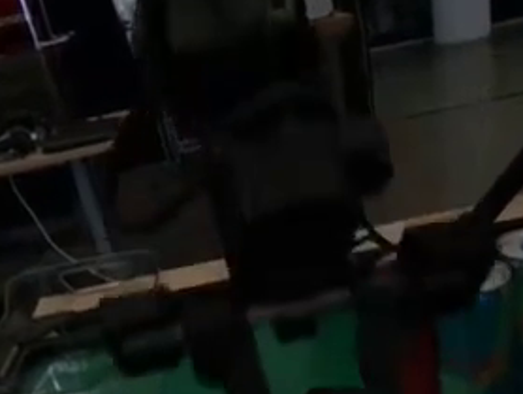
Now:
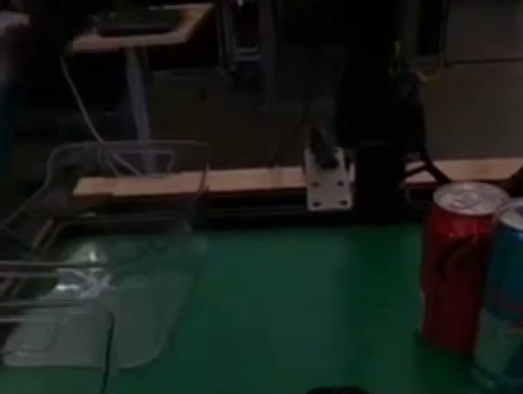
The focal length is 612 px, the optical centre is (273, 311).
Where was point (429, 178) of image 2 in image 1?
[373, 245]
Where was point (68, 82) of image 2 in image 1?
[20, 200]
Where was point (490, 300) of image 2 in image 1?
[444, 361]
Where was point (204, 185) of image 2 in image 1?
[159, 288]
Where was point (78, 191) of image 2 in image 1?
[38, 313]
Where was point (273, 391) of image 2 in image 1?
out of view
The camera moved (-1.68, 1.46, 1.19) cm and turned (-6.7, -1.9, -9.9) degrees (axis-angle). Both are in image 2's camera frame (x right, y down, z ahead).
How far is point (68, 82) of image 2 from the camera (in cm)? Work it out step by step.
In image 1: (20, 200)
Lens distortion: small
Corrected for the turn = (20, 200) rotated by (6.7, 1.9, 9.9) degrees = (65, 85)
Parallax in x = 65 − 68 = -3 px, too small to triangulate
Estimated depth ≈ 254.1 cm
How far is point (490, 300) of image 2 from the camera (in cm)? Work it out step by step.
In image 1: (444, 361)
Lens distortion: small
Corrected for the turn = (444, 361) rotated by (6.7, 1.9, 9.9) degrees = (460, 320)
Parallax in x = 460 − 490 = -30 px
Pixels from centre = 460 − 273 = 187 px
Depth = (focal length × move right − pixels from centre × move ahead) / parallax = (612 × (-1.68) − 187 × 1.19) / (-30) = (-1028.16 − 222.53) / (-30) = -1250.69 / (-30) = 41.7 cm
